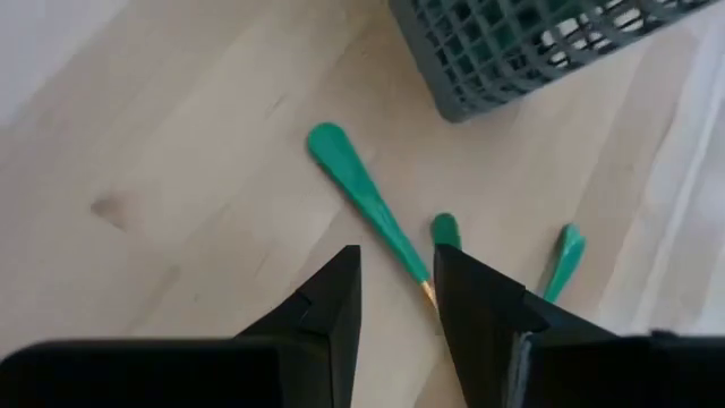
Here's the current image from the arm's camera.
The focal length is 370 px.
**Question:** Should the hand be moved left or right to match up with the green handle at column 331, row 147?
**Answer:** left

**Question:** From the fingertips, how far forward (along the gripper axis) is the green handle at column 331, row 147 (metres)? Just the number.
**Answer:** 0.100

